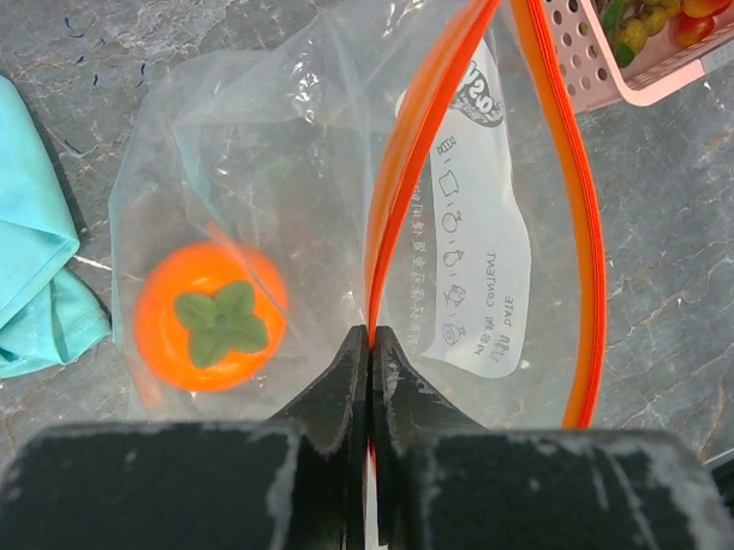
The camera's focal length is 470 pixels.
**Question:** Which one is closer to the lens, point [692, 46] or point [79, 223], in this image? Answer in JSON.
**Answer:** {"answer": "point [79, 223]"}

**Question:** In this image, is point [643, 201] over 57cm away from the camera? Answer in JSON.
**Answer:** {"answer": false}

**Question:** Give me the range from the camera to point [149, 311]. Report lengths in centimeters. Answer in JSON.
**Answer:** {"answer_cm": 26.5}

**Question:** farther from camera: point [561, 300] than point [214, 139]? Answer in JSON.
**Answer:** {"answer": true}

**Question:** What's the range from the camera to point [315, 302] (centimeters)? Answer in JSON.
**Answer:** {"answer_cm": 32.1}

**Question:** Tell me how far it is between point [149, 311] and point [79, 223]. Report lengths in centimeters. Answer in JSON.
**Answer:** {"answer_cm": 7.5}

